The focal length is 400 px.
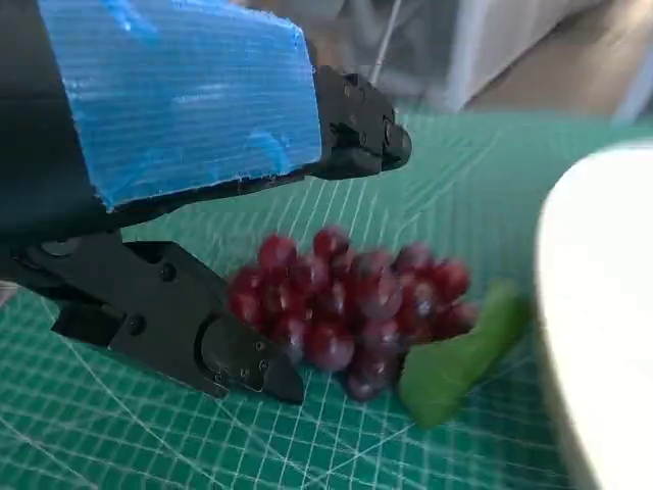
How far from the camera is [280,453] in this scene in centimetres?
16.8

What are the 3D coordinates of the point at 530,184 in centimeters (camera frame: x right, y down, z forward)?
(14.4, -4.5, 28.0)

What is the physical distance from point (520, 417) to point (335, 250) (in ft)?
0.353

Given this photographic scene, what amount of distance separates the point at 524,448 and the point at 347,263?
0.344 ft

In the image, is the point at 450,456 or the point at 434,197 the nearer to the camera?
the point at 450,456

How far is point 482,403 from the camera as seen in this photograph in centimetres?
17.6

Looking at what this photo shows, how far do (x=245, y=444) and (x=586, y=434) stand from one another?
0.421ft

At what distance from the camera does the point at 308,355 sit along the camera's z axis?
16.0cm

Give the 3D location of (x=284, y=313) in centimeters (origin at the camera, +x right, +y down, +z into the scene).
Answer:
(-1.7, 2.7, 16.2)

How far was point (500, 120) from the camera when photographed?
34.1 cm

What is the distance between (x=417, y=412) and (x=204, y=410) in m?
0.096

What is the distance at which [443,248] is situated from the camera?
24.4 centimetres

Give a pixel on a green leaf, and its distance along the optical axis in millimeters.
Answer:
(458,358), 146 millimeters

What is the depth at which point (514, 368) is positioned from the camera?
0.612 ft

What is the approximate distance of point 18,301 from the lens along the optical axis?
0.238 m

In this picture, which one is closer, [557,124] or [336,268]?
[336,268]

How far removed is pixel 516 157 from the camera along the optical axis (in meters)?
0.303

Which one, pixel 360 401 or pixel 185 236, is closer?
pixel 360 401
